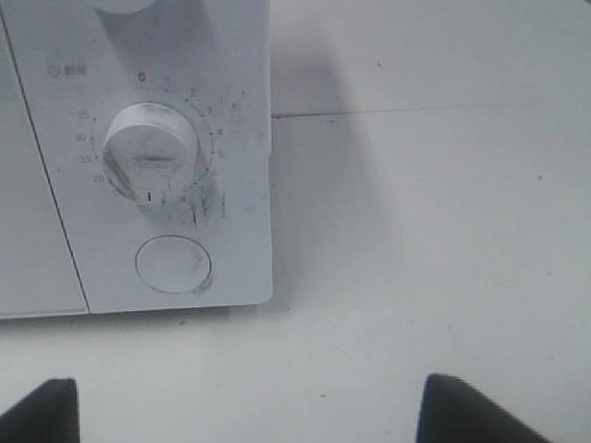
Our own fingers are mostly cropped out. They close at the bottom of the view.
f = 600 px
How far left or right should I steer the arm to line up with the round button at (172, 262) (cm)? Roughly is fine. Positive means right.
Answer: -3
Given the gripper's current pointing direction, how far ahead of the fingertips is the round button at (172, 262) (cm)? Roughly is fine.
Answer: 16
